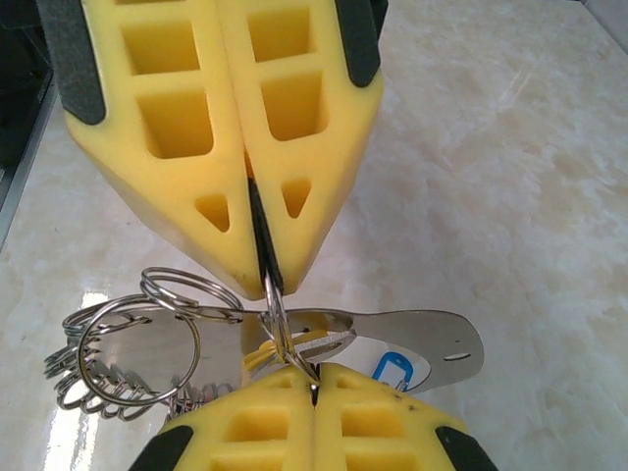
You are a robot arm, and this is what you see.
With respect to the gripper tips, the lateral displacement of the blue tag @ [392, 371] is 5.3 cm to the right.
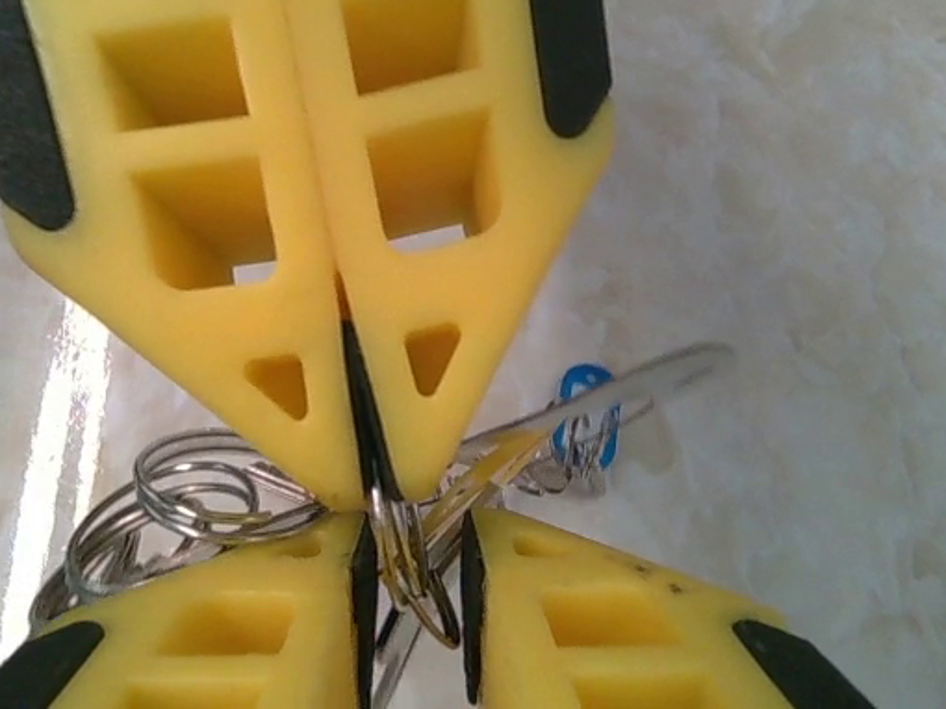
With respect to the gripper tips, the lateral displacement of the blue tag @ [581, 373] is 6.2 cm to the right.
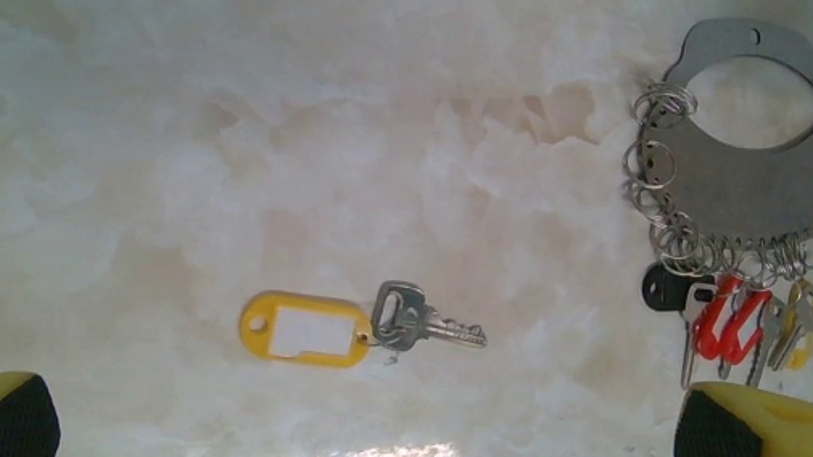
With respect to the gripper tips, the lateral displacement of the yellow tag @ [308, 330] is 2.0 cm to the left.
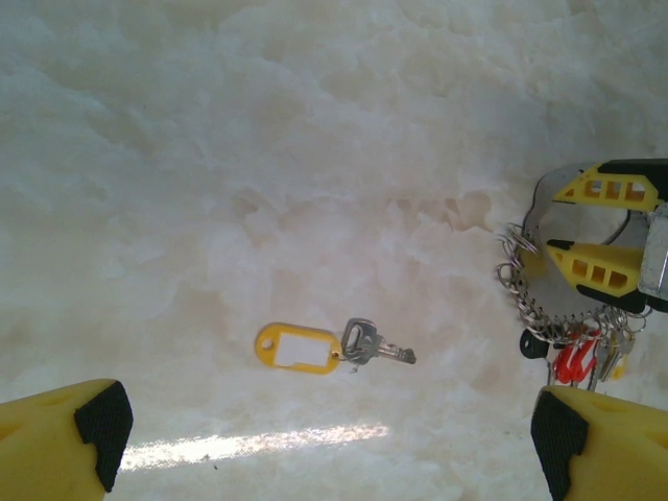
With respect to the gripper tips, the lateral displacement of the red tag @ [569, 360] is 18.2 cm to the right.
